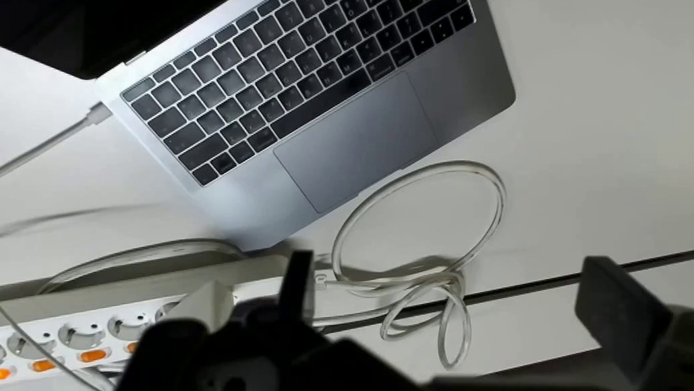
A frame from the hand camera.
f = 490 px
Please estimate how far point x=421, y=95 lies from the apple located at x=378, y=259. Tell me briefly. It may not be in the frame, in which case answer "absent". absent
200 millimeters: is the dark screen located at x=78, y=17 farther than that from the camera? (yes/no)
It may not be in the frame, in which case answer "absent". yes
